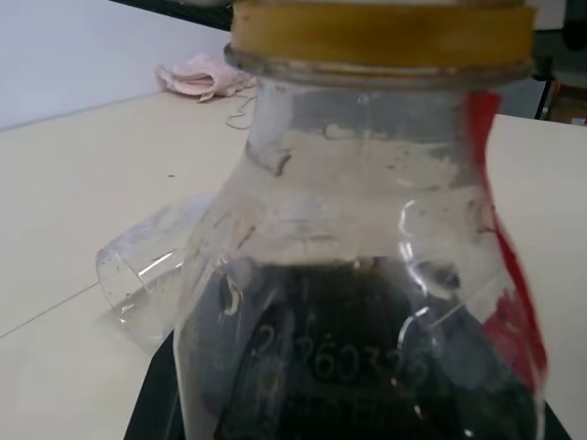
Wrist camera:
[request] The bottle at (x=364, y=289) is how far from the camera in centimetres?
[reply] 9.6 cm
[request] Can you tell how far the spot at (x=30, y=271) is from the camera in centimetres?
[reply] 26.7 cm
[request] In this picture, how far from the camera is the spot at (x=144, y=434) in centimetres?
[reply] 5.8 cm
